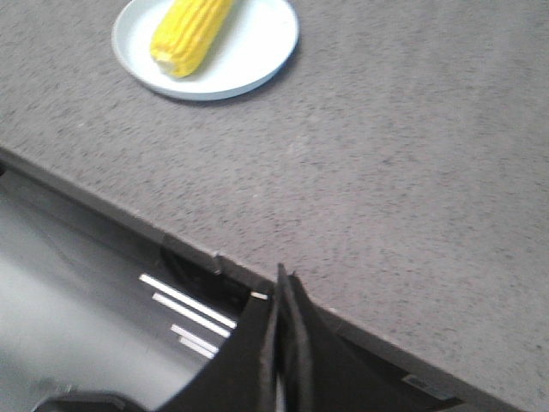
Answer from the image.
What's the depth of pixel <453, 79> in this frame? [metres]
0.430 metres
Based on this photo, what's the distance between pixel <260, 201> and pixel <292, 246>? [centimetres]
4.8 centimetres
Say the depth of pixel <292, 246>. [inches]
12.8 inches
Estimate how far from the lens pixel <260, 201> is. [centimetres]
34.7 centimetres
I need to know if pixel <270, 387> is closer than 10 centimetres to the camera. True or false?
true
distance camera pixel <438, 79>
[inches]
16.9 inches
